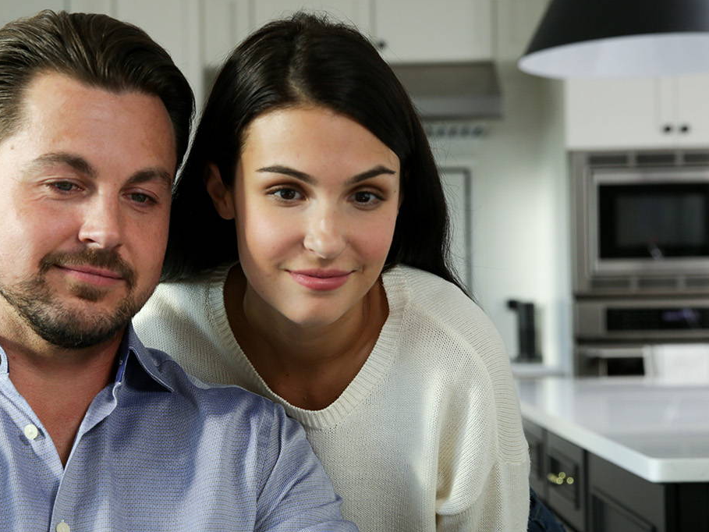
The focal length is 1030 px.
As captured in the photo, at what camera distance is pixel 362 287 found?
1.38 meters

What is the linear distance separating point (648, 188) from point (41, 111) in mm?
3960

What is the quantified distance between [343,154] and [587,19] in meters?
1.23

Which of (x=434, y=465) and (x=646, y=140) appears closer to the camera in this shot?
(x=434, y=465)

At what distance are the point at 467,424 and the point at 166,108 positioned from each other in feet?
1.99

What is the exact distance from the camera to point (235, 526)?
114 cm

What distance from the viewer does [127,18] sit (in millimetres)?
4765

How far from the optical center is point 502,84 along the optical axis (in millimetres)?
5255

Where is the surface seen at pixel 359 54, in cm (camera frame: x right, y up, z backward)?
(1, 29, -140)

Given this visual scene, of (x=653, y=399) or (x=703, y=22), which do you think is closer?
(x=703, y=22)

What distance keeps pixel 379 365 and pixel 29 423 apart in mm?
554

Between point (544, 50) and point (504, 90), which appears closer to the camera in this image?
point (544, 50)

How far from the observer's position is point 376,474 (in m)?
1.44

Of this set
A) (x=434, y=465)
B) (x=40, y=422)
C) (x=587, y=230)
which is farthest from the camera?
(x=587, y=230)

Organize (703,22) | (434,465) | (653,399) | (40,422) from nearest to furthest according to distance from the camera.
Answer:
(40,422) < (434,465) < (703,22) < (653,399)

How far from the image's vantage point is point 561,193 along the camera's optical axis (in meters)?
4.92

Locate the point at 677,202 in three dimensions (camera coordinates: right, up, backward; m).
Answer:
(1.46, 0.29, -4.72)

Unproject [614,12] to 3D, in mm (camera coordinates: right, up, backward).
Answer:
(575, 560, -2325)

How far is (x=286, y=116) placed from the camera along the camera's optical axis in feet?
4.40

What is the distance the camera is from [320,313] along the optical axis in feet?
4.36

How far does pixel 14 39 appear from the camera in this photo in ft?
3.91

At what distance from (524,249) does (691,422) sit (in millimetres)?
3144

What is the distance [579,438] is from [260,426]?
1.14m
